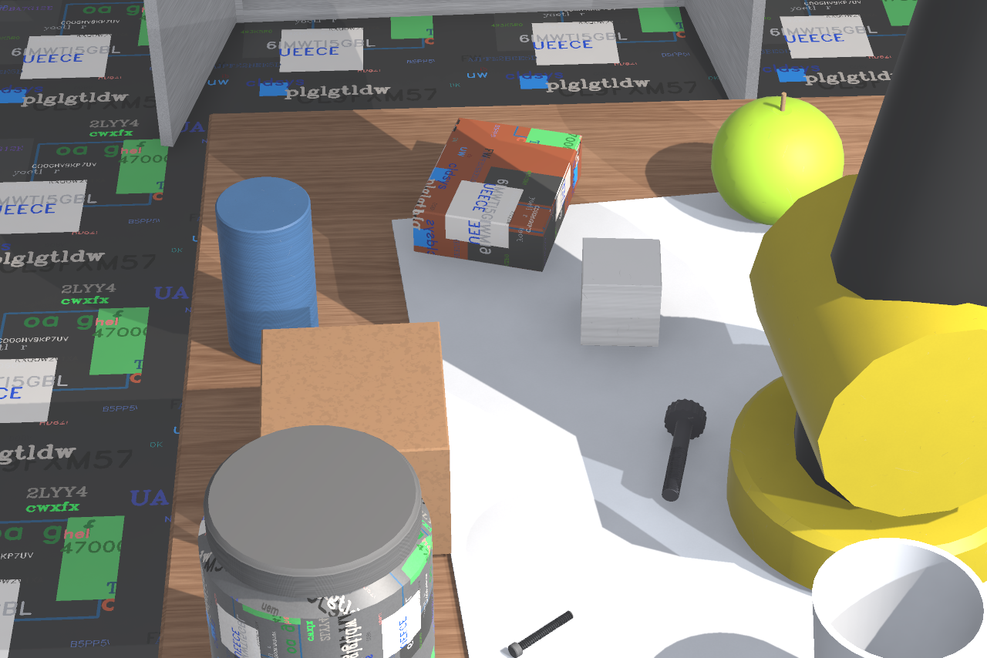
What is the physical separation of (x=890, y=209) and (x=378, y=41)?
180.1cm

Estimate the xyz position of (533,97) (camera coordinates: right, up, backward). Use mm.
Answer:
(46, 269, -2507)

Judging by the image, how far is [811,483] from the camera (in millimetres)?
943

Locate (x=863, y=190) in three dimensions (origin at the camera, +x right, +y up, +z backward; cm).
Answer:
(14.9, 5.6, -86.7)

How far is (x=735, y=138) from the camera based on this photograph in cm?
111.6

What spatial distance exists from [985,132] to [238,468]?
1.013ft

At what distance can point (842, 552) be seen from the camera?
2.755 feet

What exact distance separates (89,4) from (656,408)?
1789mm

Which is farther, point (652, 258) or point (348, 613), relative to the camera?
point (652, 258)

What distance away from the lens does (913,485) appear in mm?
898

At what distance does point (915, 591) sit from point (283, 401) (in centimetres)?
28.2

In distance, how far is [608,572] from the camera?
3.115 feet

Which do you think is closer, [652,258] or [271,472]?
[271,472]

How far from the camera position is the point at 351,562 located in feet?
2.550

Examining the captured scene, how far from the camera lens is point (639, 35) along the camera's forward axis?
2.612m

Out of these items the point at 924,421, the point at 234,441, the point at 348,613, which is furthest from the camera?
the point at 234,441

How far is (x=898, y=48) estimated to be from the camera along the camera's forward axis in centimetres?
258.9
